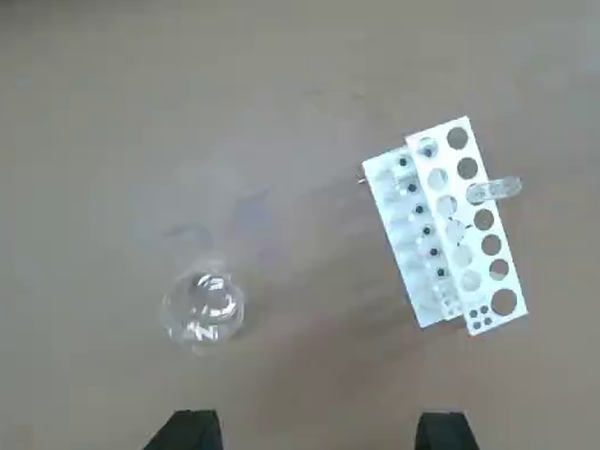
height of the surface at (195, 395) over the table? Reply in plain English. The surface at (195, 395) is 0.000 metres above the table.
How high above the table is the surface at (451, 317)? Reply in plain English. Relative to the table, the height of the surface at (451, 317) is 0.015 metres.
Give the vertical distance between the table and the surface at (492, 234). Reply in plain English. Measured up from the table, the surface at (492, 234) is at 0.097 metres.
